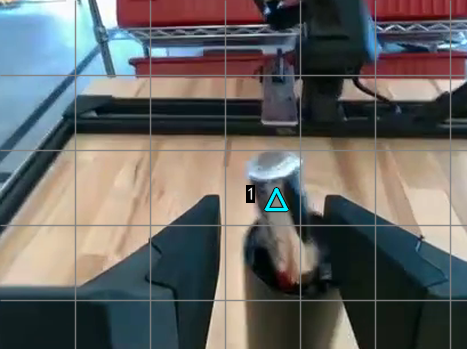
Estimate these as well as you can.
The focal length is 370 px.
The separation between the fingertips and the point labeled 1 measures 1.0 cm.
